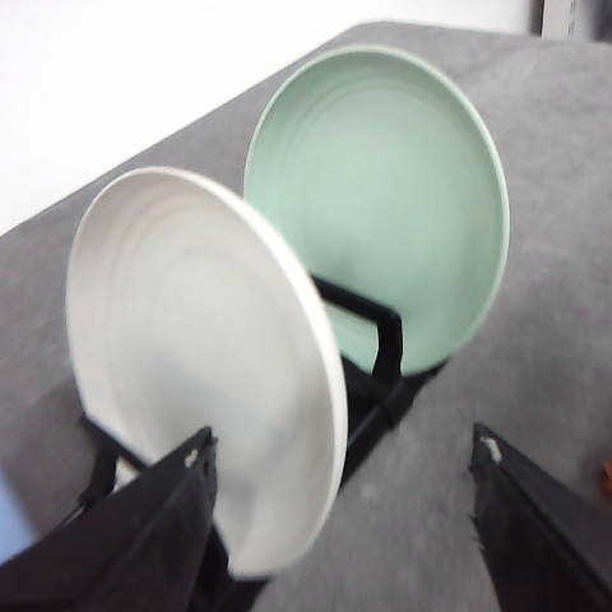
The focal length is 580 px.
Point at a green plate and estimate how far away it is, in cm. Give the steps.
Location: (372, 168)
Edges: (290, 79), (493, 296)
Size in the image = √((493 - 290)² + (296 - 79)²) = 297 px
True size ≈ 19.2 cm
Distance from the camera = focal length · true size / size in the image = 580 · 19.2 / 297 = 37.5 cm
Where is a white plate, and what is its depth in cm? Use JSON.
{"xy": [200, 328], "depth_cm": 31.7}
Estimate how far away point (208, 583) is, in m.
0.29
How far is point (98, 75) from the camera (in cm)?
62.6
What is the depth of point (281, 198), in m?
0.43
